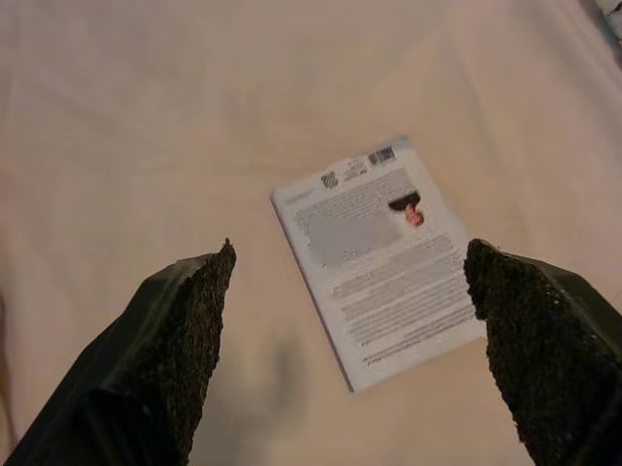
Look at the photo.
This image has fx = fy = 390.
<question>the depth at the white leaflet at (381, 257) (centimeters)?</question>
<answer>Roughly 33.8 cm</answer>
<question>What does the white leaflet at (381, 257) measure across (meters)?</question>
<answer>Roughly 0.148 m</answer>
